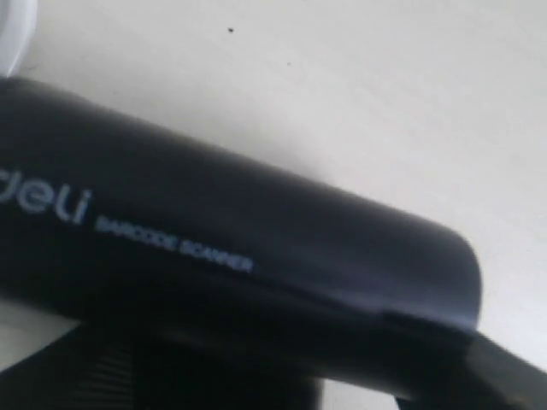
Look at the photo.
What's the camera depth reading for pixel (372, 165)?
about 14.2 cm
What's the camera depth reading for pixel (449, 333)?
about 7.8 cm
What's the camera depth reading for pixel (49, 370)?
about 6.9 cm
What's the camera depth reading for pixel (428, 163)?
about 14.6 cm
